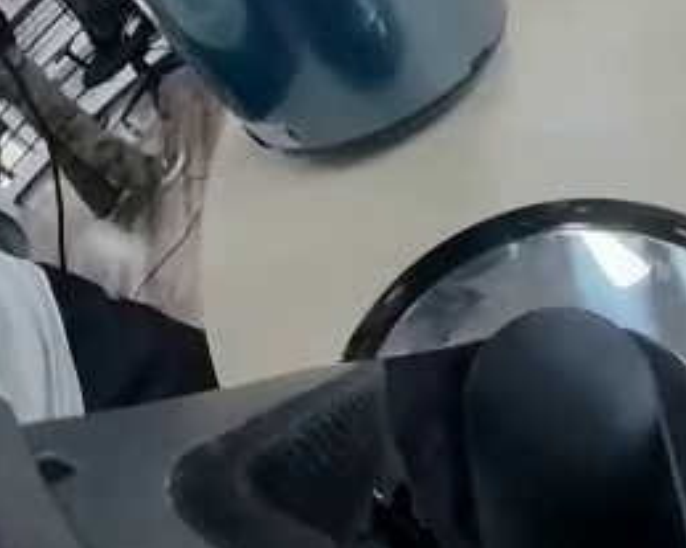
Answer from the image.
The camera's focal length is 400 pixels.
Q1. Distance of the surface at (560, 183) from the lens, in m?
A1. 0.201 m.

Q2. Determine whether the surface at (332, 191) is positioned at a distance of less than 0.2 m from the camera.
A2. No.

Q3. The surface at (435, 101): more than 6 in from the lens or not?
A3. Yes.

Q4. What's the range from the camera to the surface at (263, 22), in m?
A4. 0.206 m.

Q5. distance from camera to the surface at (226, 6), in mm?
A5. 201 mm.

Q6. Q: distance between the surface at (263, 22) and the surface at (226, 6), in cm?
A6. 2.2 cm.

